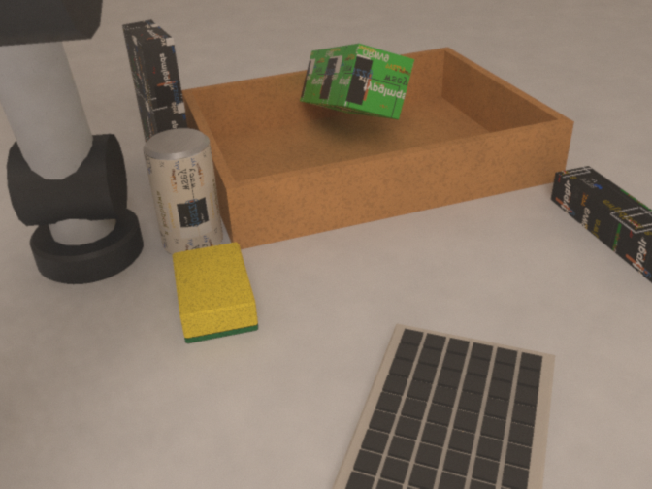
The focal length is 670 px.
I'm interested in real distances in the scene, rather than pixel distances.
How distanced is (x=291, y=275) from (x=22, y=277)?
281 mm

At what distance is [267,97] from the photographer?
93.4 centimetres

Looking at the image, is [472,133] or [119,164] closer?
[119,164]

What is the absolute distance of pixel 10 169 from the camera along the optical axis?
612 mm

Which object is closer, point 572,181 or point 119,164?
point 119,164

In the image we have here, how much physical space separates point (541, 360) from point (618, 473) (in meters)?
0.099

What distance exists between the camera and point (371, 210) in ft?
2.412

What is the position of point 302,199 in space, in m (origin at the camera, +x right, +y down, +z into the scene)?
(-0.025, -0.047, 0.698)

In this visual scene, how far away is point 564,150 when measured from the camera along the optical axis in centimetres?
78.1

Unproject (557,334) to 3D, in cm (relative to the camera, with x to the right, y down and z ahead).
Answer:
(19.8, 7.7, 58.3)

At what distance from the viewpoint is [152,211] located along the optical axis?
0.780 meters

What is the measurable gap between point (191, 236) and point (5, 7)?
46.6cm

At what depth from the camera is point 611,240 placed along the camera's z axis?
0.679m

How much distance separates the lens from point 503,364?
0.534 meters

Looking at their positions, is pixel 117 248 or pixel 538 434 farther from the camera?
pixel 117 248

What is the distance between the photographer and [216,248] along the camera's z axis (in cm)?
65.1

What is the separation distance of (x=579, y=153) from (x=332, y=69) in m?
0.331
